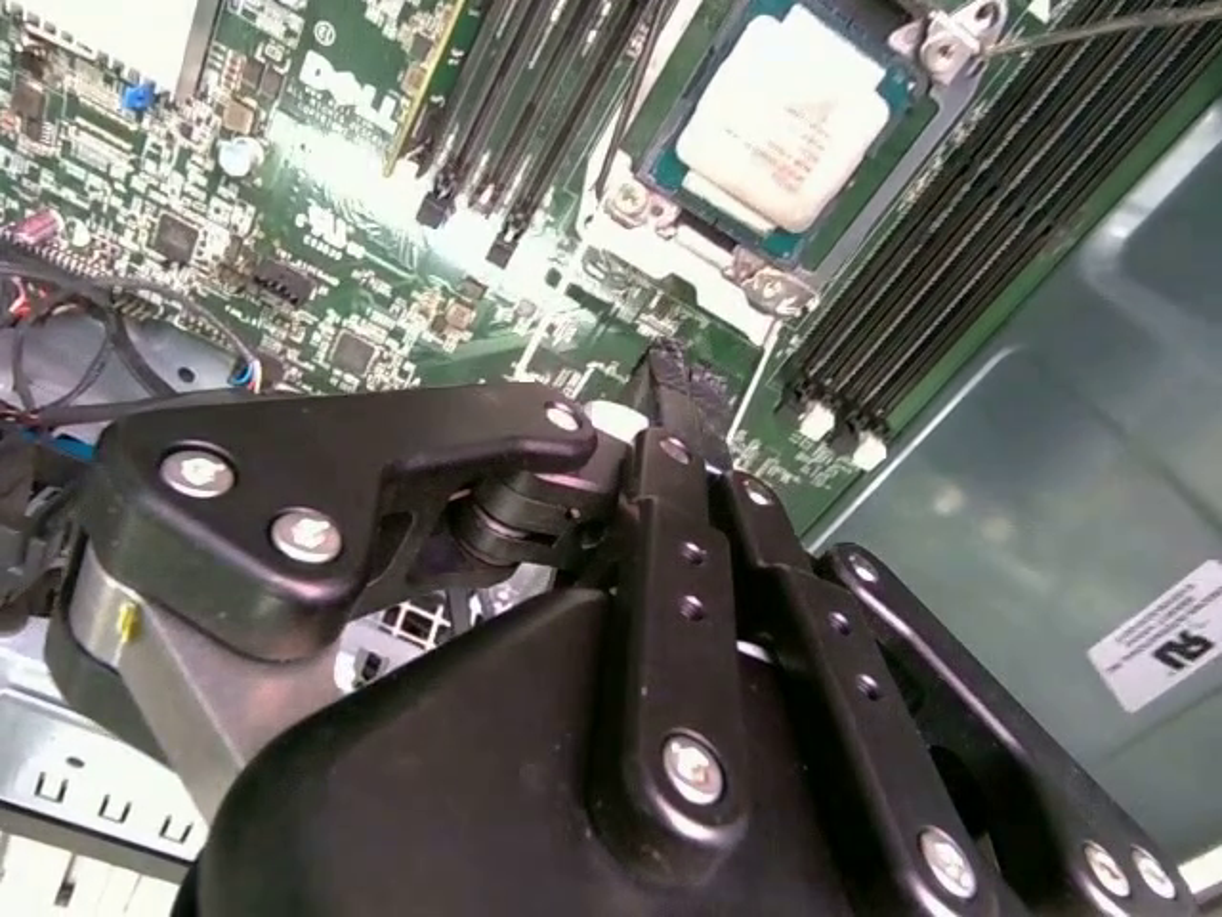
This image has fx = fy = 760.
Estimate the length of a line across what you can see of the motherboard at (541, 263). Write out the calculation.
True size: about 28.7 cm
Edges: (62, 263), (1051, 263)
Apparent size = 1051 - 62 = 989 px
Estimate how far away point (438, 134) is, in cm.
19.7
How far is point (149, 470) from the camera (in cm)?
6.7
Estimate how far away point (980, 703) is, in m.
0.099
